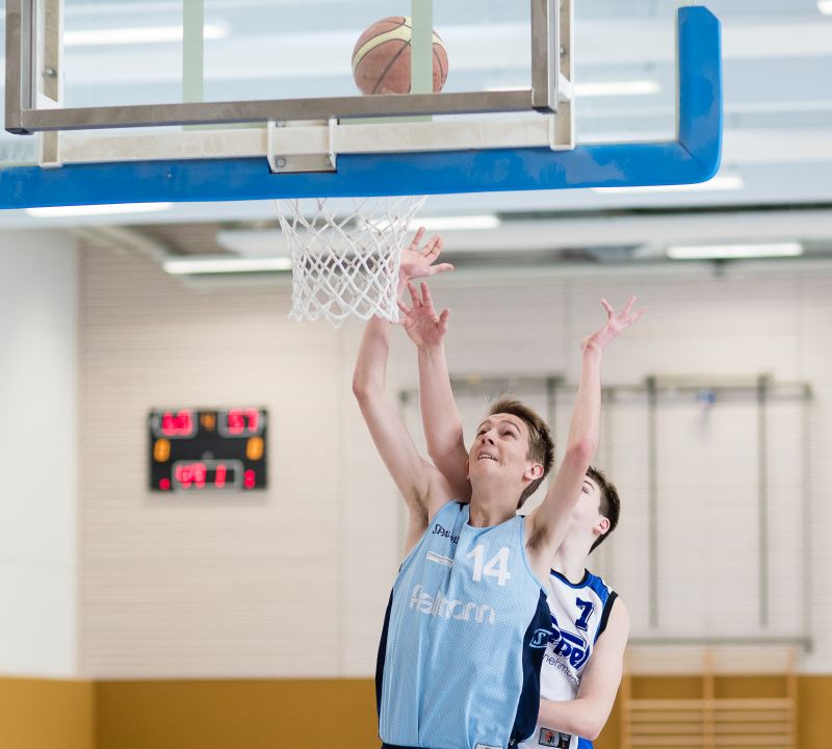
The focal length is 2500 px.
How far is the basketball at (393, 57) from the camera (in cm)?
651.4
